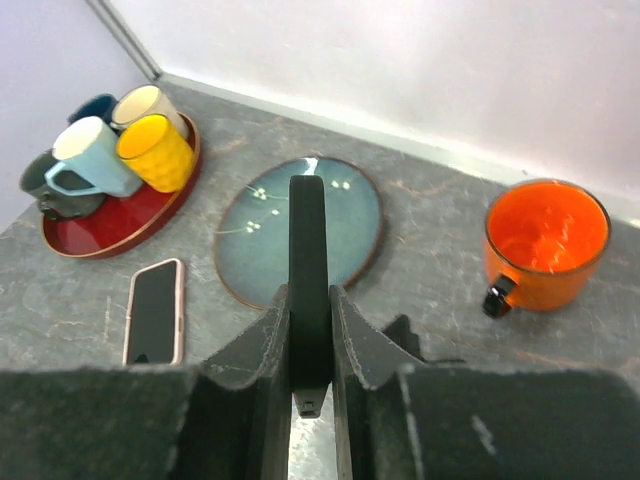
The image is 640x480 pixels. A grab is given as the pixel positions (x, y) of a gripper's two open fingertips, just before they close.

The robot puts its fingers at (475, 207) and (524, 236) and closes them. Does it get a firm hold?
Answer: Yes

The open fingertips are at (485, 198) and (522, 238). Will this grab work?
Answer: Yes

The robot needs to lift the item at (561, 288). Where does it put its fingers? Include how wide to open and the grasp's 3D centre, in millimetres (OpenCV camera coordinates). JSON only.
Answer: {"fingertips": [[482, 274], [607, 277]], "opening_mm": 90, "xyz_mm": [181, 28, 314]}

